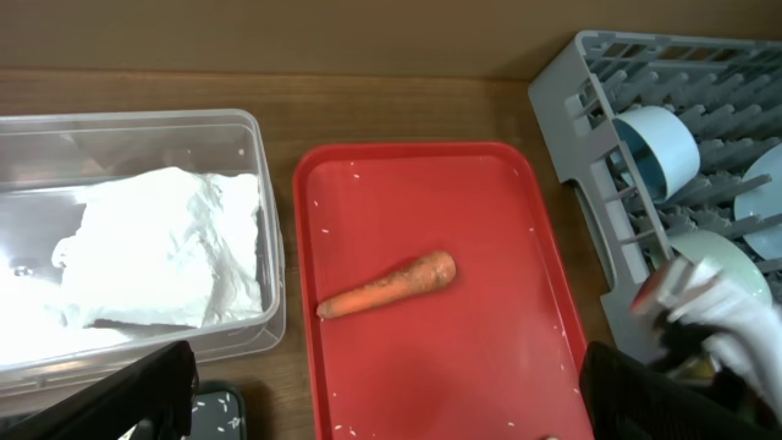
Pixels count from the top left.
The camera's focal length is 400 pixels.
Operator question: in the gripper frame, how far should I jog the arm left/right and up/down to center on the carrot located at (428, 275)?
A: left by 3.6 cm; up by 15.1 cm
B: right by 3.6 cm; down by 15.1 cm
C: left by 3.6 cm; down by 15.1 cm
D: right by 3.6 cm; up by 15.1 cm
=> B
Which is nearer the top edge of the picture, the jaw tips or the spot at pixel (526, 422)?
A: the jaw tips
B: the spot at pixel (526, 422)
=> A
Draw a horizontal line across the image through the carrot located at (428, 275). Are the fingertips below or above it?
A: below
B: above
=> A
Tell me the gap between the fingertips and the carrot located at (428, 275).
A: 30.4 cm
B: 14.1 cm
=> A
